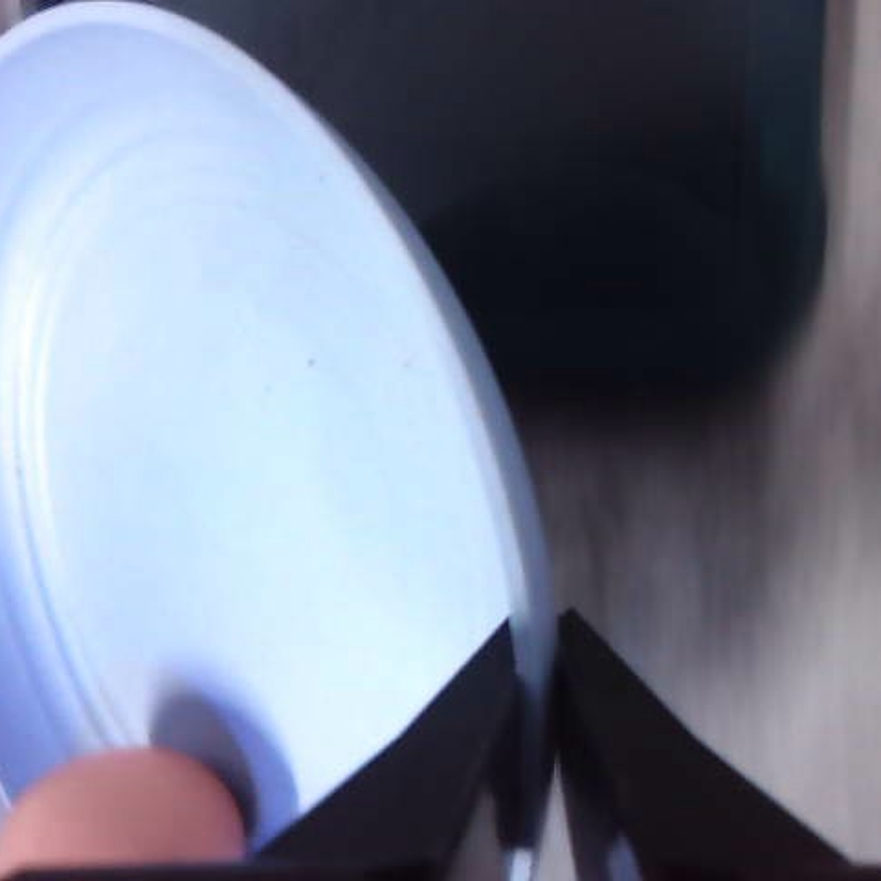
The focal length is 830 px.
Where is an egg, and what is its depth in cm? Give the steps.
Position in the image: (123, 806)
Endpoints: (8, 817), (233, 800)
Span in pixels = sqrt((233 - 8)**2 + (817 - 800)**2) = 226 px
Physical span ~ 4.8 cm
Distance = focal length * physical span / span in pixels = 830 * 4.8 / 226 = 17.6 cm
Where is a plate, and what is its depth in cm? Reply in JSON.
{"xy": [241, 518], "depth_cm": 16.5}
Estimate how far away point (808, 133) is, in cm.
13.7
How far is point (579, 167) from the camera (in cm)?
16.5
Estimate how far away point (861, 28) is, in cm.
13.8
